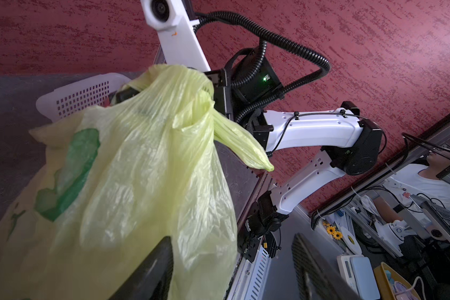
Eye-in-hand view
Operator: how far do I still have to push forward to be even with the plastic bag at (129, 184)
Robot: 1.2 centimetres
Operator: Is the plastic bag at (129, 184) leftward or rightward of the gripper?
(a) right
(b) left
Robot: b
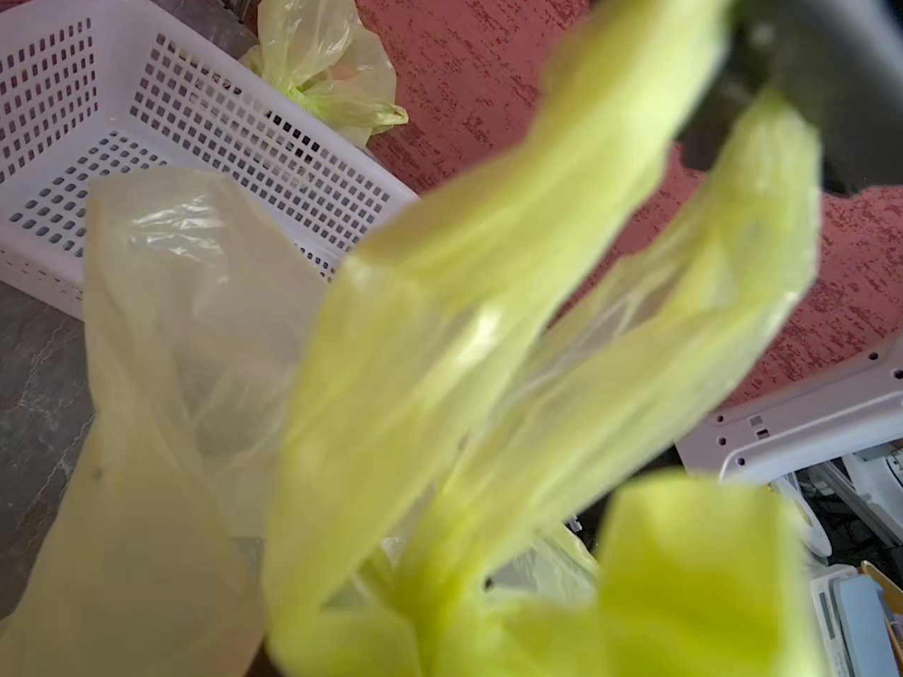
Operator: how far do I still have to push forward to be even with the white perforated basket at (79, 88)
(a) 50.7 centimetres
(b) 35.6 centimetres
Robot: b
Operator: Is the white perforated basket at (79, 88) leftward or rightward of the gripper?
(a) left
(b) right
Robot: a
